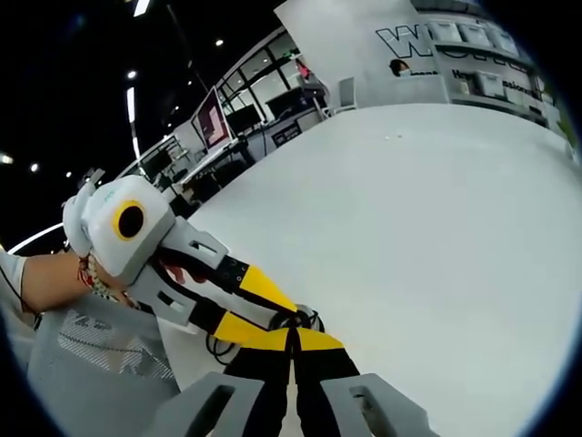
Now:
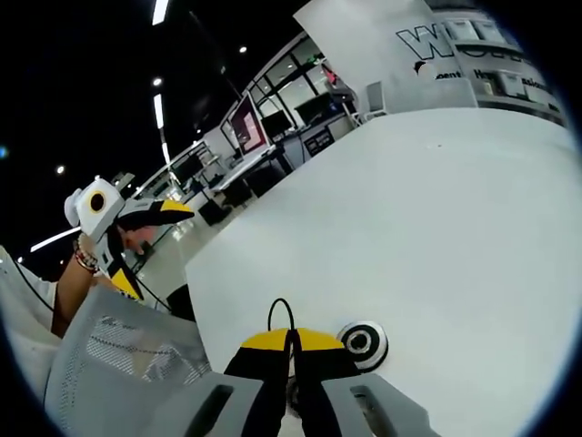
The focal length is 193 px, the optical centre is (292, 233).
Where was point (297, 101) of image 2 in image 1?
[269, 95]
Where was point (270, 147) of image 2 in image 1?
[232, 141]
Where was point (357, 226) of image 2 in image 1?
[305, 214]
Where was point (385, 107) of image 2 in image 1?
[355, 103]
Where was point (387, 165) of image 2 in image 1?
[344, 155]
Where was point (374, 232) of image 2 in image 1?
[319, 219]
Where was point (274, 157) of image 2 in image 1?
[237, 150]
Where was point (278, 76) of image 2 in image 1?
[252, 70]
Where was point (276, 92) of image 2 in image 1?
[249, 86]
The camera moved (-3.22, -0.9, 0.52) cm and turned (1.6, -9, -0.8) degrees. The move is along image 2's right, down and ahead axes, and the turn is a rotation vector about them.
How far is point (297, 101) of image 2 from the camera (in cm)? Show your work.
In image 1: (269, 95)
Lens distortion: too large to triangulate
Depth by eye ~ 325.3 cm
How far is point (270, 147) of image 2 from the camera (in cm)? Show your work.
In image 1: (232, 141)
Lens distortion: too large to triangulate
Depth by eye ~ 64.7 cm
